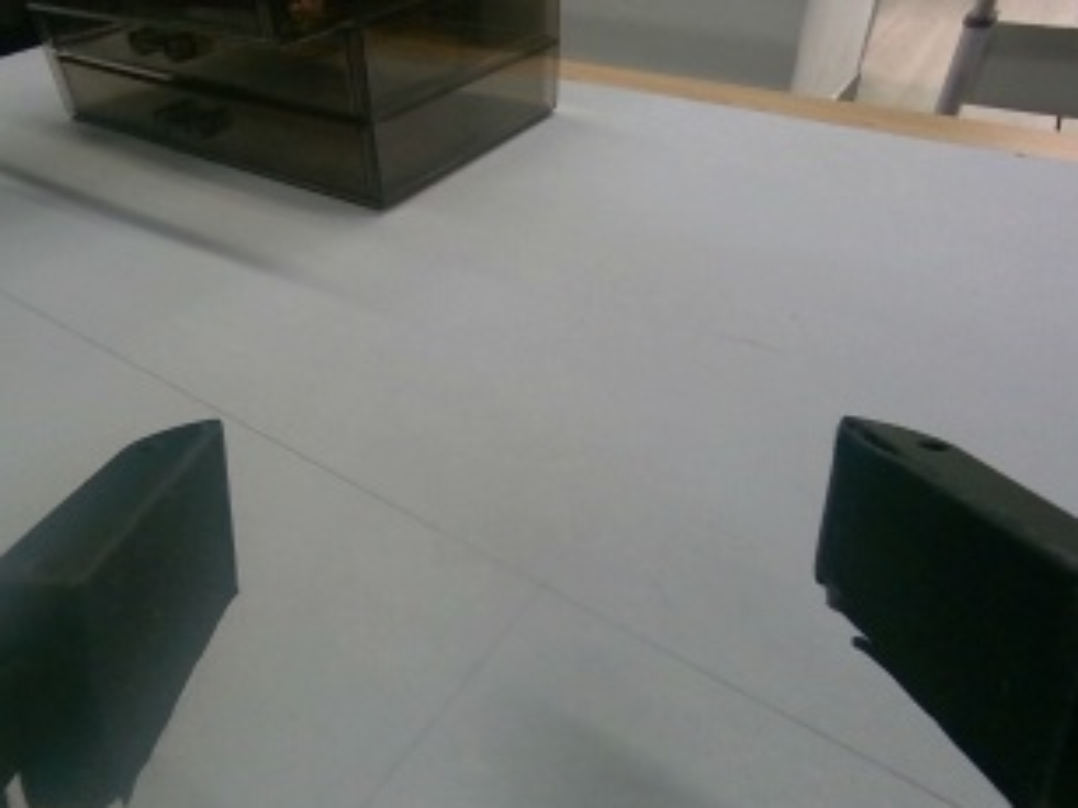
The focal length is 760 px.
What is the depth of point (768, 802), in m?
0.13
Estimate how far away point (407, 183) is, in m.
0.31
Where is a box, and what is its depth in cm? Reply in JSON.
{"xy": [313, 71], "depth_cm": 28.2}
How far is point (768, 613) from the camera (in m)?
0.16
